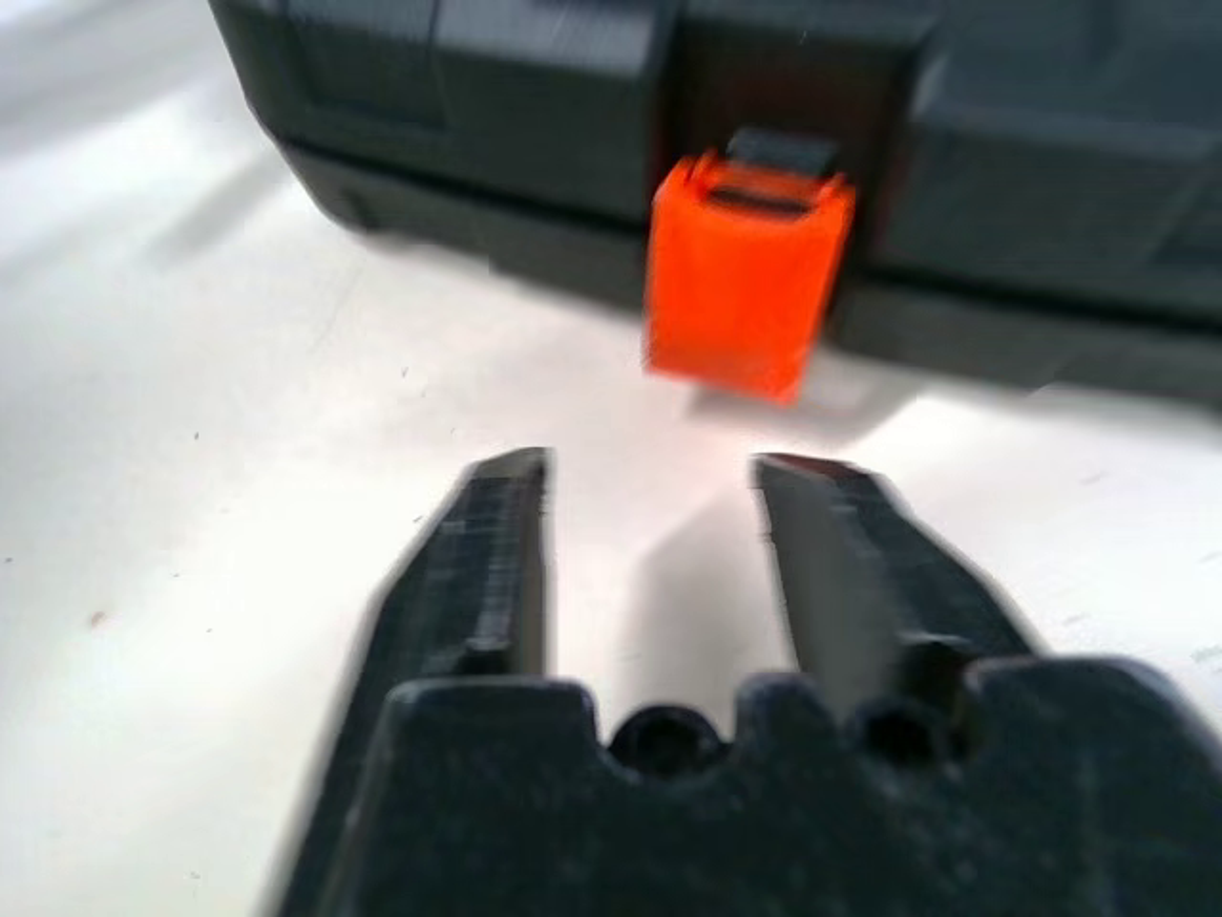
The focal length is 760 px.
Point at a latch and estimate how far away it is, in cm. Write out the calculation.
Position in the image: (749, 277)
Endpoints: (707, 384), (772, 136)
Size in the image = √((772 − 707)² + (384 − 136)²) = 256 px
Actual size ≈ 4.0 cm
Distance = focal length × actual size ÷ size in the image = 760 × 4.0 ÷ 256 = 11.9 cm
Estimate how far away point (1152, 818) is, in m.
0.050
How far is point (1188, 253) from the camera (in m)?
0.105
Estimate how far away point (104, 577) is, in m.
0.138
